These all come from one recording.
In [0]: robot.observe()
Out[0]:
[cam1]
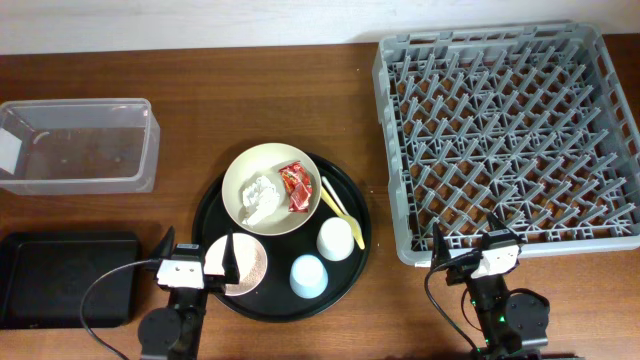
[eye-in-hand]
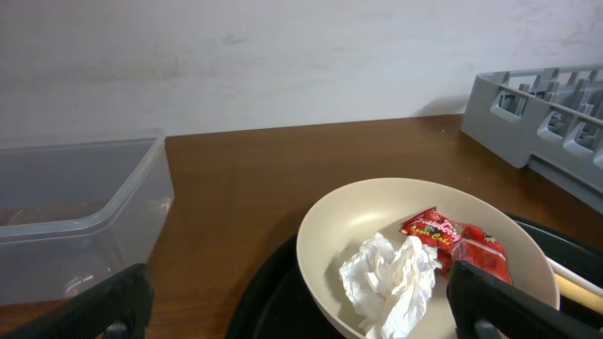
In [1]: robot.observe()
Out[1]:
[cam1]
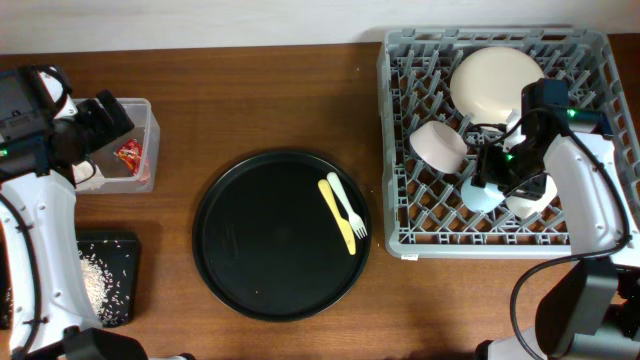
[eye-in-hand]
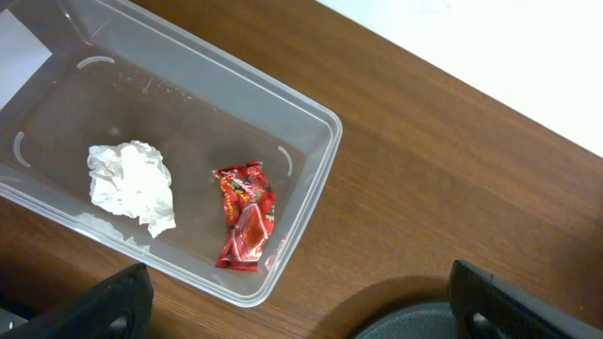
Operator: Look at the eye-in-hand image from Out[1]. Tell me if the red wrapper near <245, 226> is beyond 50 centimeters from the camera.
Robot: Nope.
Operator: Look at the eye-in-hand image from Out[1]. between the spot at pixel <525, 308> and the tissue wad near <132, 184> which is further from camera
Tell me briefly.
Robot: I think the tissue wad near <132, 184>.
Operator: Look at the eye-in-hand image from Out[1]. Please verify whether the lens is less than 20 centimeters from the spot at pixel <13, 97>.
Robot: Nope.
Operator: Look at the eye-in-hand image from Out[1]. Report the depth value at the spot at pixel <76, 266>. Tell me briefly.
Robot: I'd estimate 30.0 centimeters.
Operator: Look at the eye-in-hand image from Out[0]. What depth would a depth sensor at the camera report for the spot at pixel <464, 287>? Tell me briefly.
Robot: Roughly 8.6 centimeters.
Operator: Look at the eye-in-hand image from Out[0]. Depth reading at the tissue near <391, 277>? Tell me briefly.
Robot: It's 23.9 centimeters away.
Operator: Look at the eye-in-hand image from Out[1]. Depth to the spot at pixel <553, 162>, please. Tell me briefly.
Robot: Close to 45.8 centimeters.
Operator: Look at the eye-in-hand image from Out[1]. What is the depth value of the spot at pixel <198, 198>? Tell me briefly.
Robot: Roughly 33.9 centimeters.
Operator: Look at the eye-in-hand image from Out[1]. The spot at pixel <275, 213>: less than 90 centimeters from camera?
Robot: Yep.
